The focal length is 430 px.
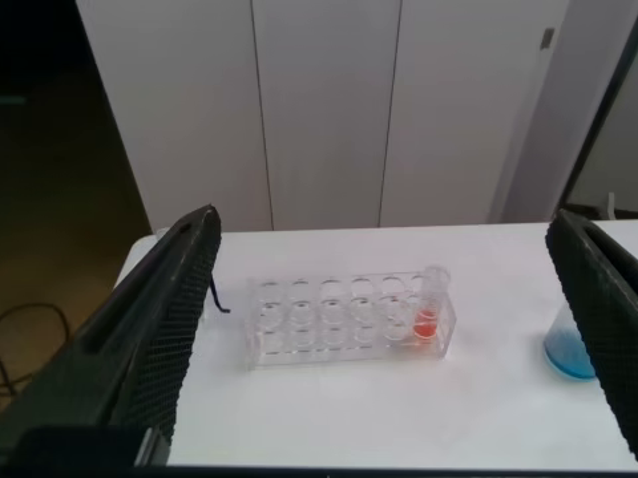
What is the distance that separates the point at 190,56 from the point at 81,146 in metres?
1.631

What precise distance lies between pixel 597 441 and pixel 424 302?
0.756 feet

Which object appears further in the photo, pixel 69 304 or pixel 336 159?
pixel 69 304

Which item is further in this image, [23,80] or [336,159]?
[23,80]

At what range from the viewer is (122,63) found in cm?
108.4

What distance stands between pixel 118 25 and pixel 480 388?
42.79 inches

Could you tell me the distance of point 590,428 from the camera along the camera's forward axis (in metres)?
0.444

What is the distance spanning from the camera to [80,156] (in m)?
2.364

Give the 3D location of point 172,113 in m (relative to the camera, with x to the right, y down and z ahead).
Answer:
(-0.405, -0.348, 1.210)

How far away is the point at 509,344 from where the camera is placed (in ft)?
1.723

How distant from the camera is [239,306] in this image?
57.8 cm

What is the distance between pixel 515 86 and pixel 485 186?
318 millimetres

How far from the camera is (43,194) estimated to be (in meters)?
2.114

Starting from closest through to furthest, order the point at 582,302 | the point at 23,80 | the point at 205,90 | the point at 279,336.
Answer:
the point at 582,302
the point at 279,336
the point at 205,90
the point at 23,80

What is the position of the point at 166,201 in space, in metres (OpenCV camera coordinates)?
(-0.474, -0.119, 1.372)

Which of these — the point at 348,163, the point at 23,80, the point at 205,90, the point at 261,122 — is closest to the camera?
the point at 205,90

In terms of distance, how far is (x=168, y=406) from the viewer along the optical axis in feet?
0.285

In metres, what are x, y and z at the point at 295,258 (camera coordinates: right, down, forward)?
(-0.034, 0.029, 0.647)

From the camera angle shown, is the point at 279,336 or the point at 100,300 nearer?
the point at 279,336

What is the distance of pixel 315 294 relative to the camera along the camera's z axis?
19.95 inches

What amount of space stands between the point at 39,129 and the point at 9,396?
1.797 meters

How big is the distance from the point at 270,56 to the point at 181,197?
1.704ft

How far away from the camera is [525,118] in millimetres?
1103
